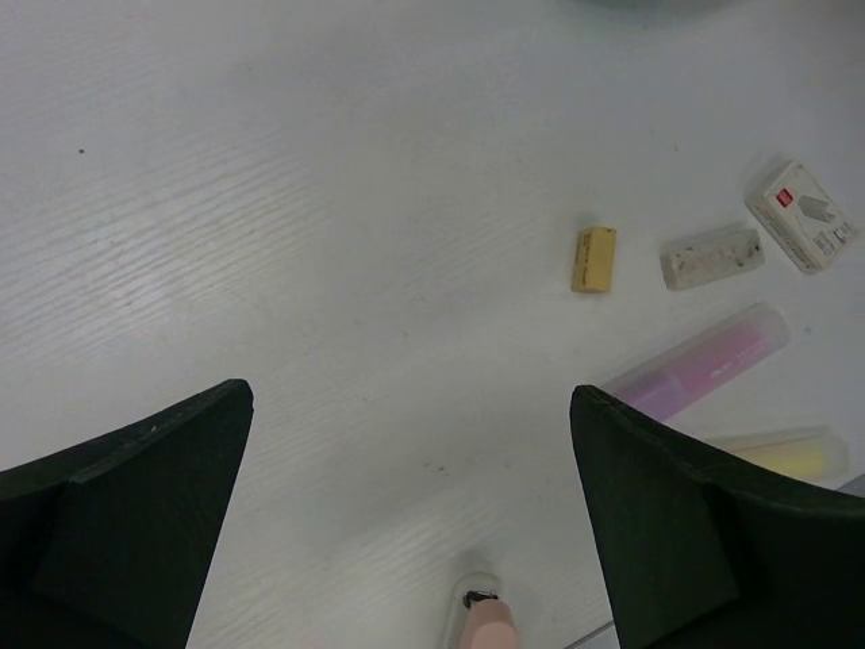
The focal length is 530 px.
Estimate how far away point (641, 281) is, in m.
0.287
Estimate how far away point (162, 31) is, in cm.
25.7
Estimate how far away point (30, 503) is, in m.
0.068
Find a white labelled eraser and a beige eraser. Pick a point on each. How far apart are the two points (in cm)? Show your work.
White labelled eraser: at (725, 256), depth ≈ 28.3 cm
Beige eraser: at (596, 244), depth ≈ 26.4 cm
Difference in the image plane ≈ 7.6 cm
Depth difference = 28.3 - 26.4 = 1.9 cm
Total distance = sqrt(difference in the image plane^2 + depth difference^2) = sqrt(7.6^2 + 1.9^2) = 7.8 cm
